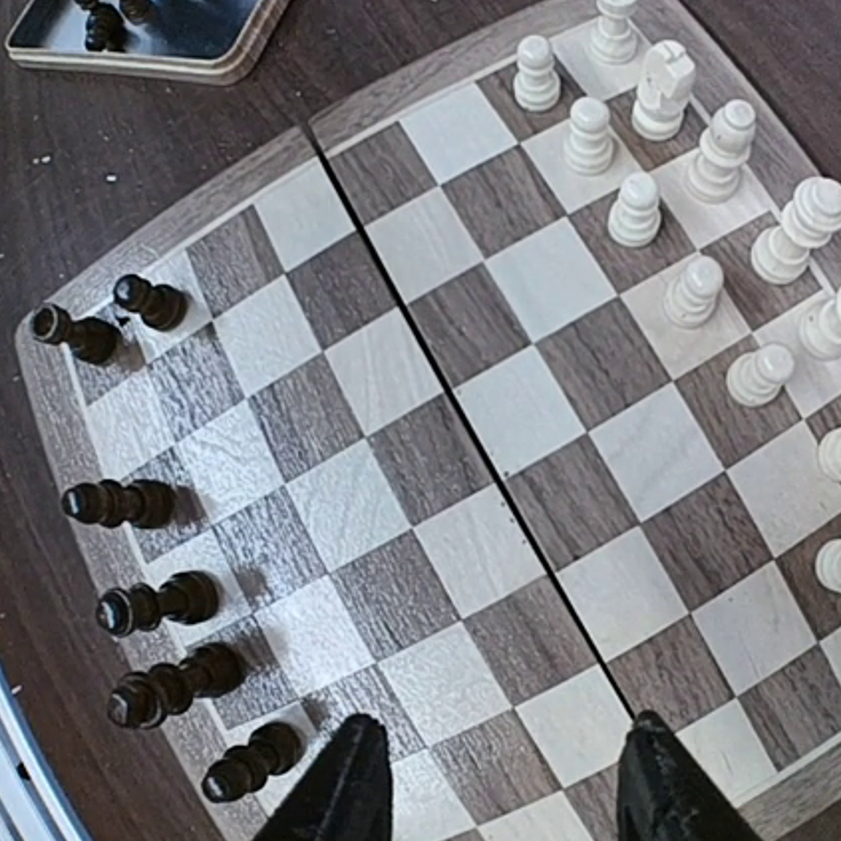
Forward gap along the approach axis between gripper tips and the board at column 466, row 348?
a: 13 centimetres b: 26 centimetres
a
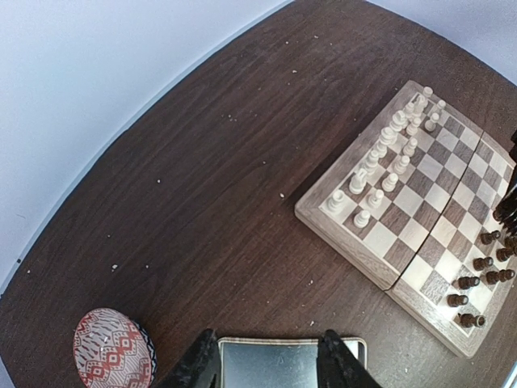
Forward gap along the approach axis between gripper tips and the board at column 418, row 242?
a: 68 centimetres b: 9 centimetres c: 17 centimetres d: 34 centimetres
c
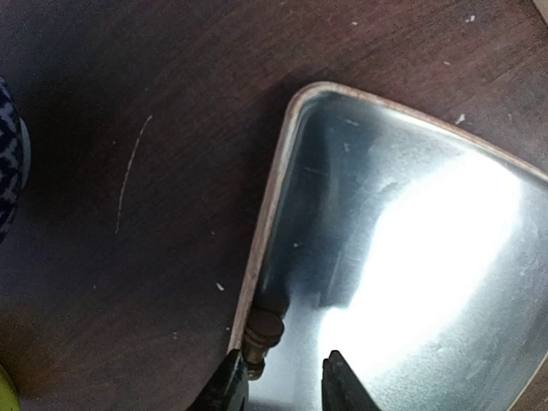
Forward gap along the approach axis between gripper tips and the silver tray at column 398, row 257?
a: 29 centimetres b: 6 centimetres c: 13 centimetres d: 3 centimetres
d
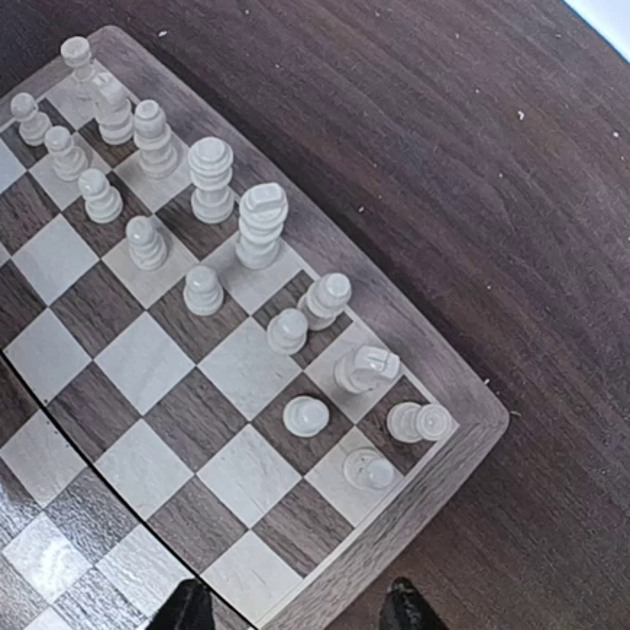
Forward gap along the approach axis between gripper tips and the board at column 167, row 399?
a: 20 centimetres b: 5 centimetres c: 10 centimetres d: 2 centimetres
c
